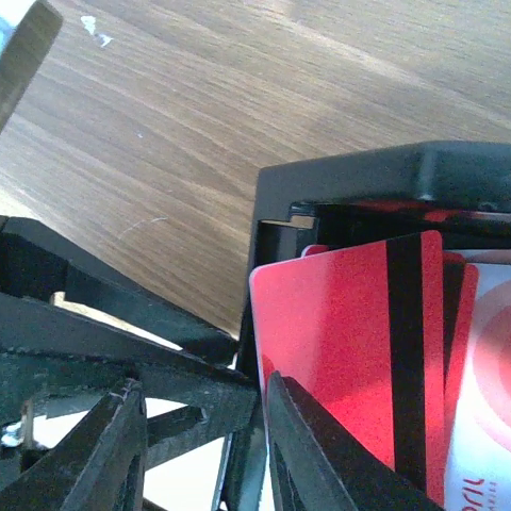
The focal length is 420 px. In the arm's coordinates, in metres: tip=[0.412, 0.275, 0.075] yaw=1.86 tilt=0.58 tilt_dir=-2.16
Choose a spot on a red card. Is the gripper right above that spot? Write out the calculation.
Red card: pixel (348, 319)
Going straight down, the gripper lands at: (225, 383)
Offset right in the image ≈ 0.030 m
Offset up in the image ≈ 0.018 m
Image right, in the arm's axes = (cos(yaw), sin(yaw)) = (cos(1.86), sin(1.86)) = (-0.285, 0.958)
Image up, in the arm's axes = (-sin(yaw), cos(yaw)) = (-0.958, -0.285)
Move = offset right · image right + offset up · image up = 0.030 · (-0.285, 0.958) + 0.018 · (-0.958, -0.285) = (-0.026, 0.024) m
Goal = tip + move = (0.412, 0.275) + (-0.026, 0.024) = (0.386, 0.299) m
Distance to move = √((-0.026)² + 0.024²) = 0.035 m
Lined up (within 0.02 m)? 0.035 ≥ 0.02, so no
